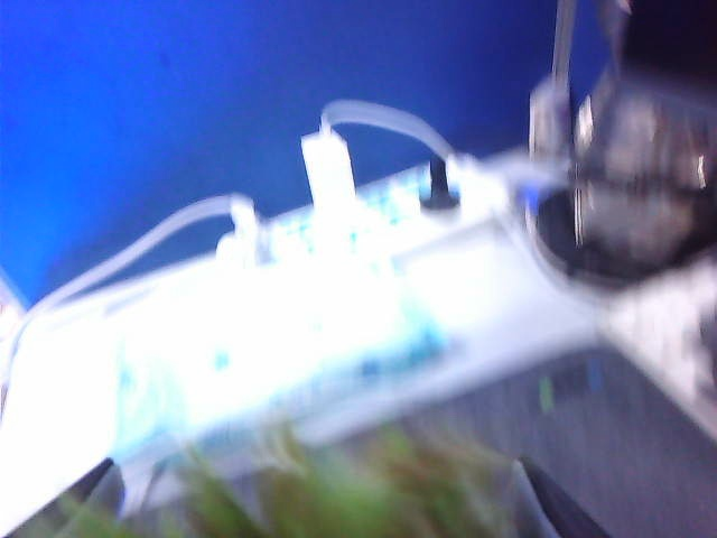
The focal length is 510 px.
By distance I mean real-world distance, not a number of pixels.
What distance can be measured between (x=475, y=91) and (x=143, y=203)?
1.129 ft

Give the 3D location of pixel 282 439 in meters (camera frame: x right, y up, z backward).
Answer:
(-0.051, -0.107, -0.315)

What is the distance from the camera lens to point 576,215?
407mm

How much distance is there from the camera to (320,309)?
1.180 ft

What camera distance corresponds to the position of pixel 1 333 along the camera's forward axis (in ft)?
1.530

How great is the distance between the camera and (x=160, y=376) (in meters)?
0.330

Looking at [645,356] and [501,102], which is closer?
[645,356]

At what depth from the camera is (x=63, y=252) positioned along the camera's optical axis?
46.0cm

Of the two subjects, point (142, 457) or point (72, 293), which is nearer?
point (142, 457)

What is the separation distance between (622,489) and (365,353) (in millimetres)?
159

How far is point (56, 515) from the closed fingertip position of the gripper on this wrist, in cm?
4.2

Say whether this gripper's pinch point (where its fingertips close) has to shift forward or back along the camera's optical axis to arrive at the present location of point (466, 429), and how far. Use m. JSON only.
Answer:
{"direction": "forward", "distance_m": 0.201}

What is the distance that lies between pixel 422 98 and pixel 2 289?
431 mm

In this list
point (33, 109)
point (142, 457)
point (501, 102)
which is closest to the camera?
point (142, 457)

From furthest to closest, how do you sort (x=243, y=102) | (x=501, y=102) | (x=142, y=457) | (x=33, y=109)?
(x=501, y=102), (x=243, y=102), (x=33, y=109), (x=142, y=457)

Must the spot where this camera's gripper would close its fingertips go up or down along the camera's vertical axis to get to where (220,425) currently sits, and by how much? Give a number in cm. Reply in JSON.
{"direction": "down", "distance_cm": 5.8}

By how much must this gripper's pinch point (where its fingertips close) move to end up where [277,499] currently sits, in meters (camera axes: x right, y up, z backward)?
(-0.039, -0.089, -0.183)

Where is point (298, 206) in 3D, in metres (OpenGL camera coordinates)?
(-0.068, 0.062, -0.523)

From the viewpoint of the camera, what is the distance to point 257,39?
42.3 centimetres

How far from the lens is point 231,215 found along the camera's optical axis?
19.73 inches

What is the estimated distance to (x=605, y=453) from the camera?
0.270 metres

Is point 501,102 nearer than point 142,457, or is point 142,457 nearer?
point 142,457

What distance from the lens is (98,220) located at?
17.92 inches

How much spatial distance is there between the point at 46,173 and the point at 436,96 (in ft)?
1.176

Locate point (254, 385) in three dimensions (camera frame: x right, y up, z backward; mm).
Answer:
(-69, -73, -318)

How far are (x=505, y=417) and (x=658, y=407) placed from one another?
8.2 cm

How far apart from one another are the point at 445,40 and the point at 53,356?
451 millimetres
